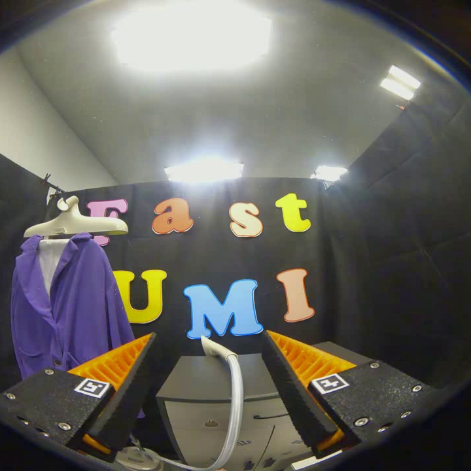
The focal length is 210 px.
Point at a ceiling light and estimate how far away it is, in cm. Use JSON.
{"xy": [203, 171], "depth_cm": 285.4}
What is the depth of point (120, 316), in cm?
45.5
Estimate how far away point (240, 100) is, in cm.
173.0
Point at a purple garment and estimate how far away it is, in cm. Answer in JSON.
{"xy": [72, 326], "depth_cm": 38.7}
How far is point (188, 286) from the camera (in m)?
0.986
